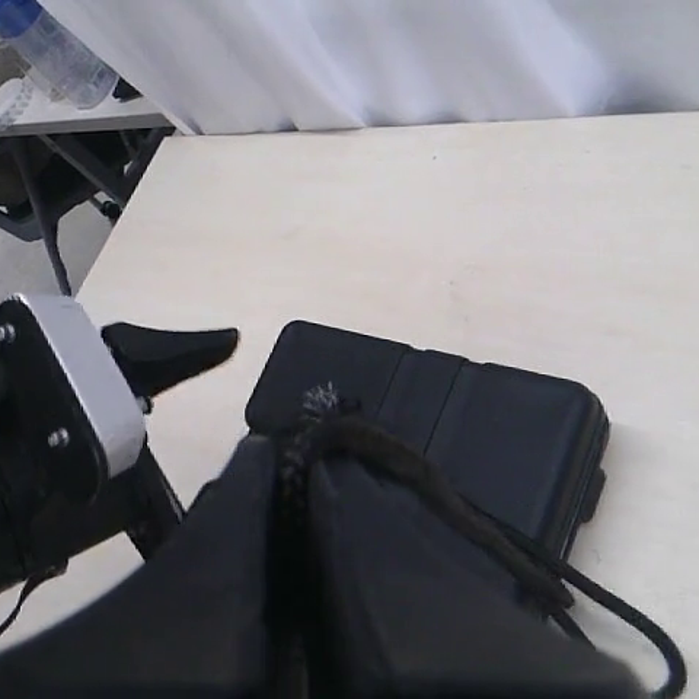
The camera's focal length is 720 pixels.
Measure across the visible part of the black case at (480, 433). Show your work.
Actual size ≈ 22.3 cm
Opposite edges: (274, 350), (604, 483)
Size in the image = √((604 − 274)² + (483 − 350)²) = 356 px
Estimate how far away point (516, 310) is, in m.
0.495
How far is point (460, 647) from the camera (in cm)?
5.8
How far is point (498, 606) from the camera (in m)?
0.067
